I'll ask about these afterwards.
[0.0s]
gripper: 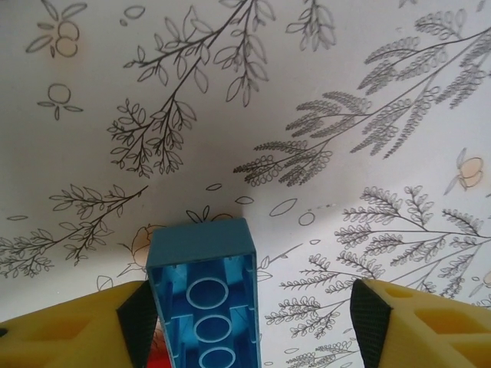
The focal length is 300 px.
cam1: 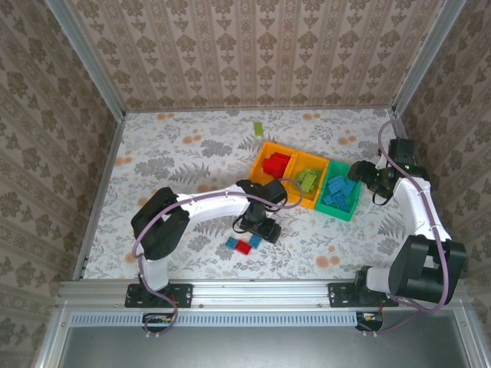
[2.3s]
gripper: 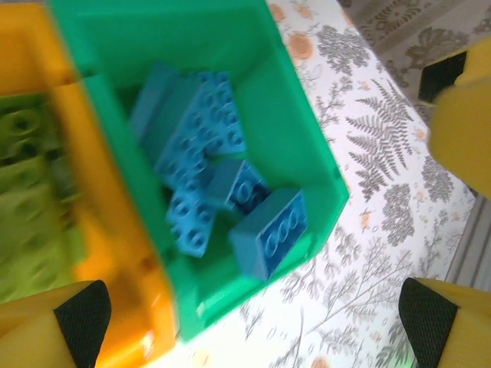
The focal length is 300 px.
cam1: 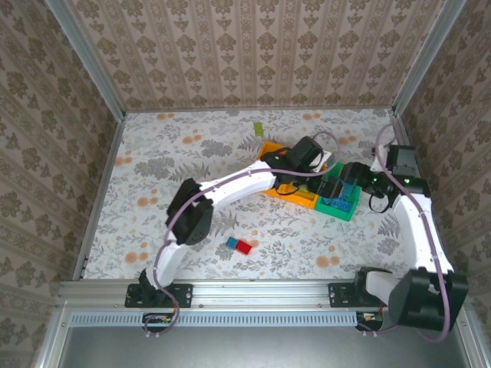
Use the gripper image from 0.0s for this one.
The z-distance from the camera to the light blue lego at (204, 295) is 9.6cm.
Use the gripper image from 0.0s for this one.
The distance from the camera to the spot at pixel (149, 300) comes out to 8.8cm.
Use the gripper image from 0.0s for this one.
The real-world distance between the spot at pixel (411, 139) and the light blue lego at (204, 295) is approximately 9.1cm.
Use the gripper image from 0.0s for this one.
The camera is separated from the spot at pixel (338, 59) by 9.2cm.
